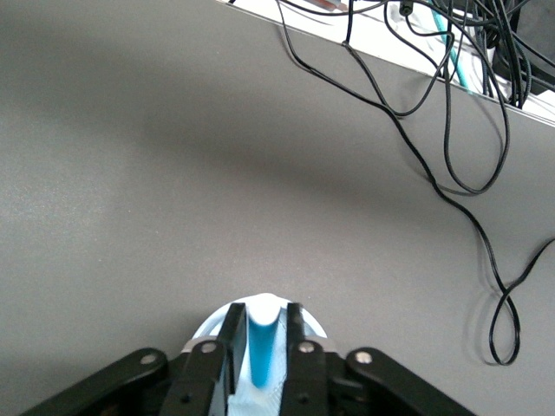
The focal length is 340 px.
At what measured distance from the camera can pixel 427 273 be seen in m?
0.341

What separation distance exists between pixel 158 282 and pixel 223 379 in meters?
0.186

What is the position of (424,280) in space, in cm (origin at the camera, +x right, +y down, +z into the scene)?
(14.6, 7.2, 33.8)

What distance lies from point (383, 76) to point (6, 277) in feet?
1.383

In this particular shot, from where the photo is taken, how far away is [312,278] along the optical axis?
31.3 centimetres

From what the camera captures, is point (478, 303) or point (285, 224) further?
point (478, 303)

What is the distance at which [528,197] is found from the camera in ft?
1.313

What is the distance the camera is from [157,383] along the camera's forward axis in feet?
0.351

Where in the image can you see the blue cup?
(212,324)

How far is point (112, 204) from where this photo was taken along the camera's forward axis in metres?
0.290

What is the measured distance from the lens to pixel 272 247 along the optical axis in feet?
1.023

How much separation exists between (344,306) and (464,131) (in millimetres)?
264

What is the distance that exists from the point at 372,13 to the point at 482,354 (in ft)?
1.357

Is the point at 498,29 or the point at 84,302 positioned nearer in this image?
the point at 84,302

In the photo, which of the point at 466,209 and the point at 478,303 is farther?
the point at 466,209

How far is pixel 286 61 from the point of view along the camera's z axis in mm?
373

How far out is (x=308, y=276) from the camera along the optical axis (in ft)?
1.024

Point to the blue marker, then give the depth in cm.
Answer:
[264, 347], 20.0 cm

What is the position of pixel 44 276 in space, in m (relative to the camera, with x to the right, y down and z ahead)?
(-0.186, 0.054, 0.263)
